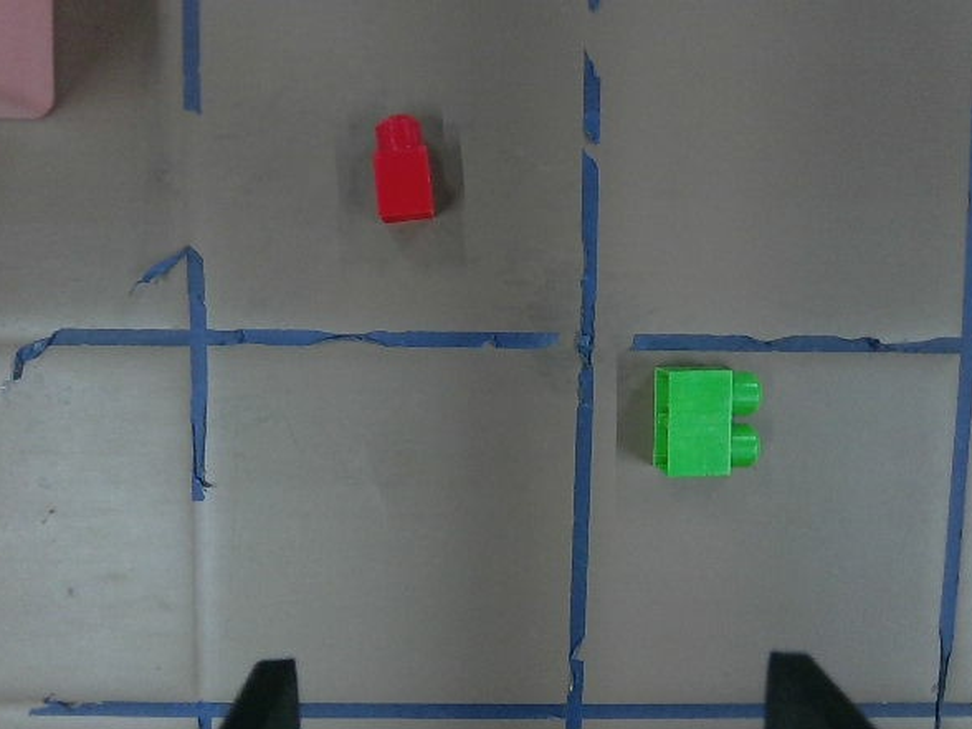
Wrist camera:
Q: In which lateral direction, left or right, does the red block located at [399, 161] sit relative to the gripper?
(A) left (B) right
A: A
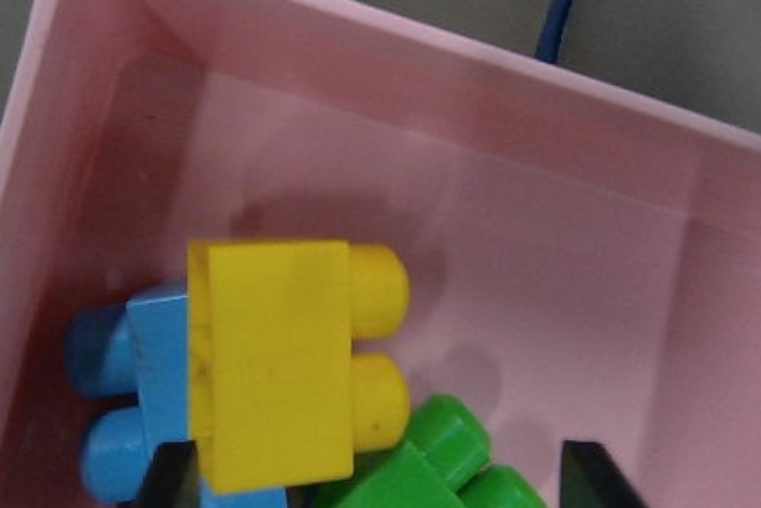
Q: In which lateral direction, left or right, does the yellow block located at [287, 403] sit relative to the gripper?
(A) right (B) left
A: B
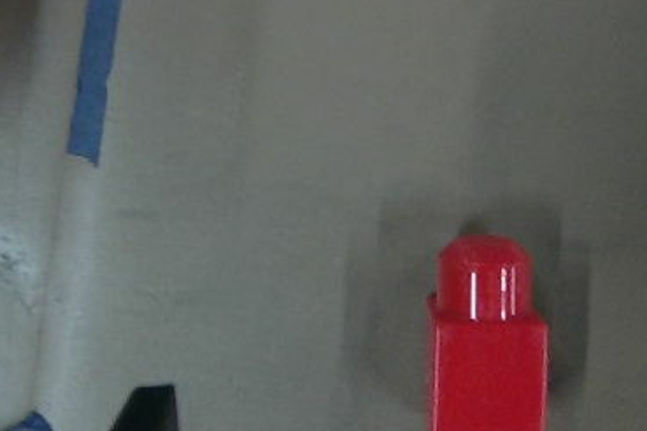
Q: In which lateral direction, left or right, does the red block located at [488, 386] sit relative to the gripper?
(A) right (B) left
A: A
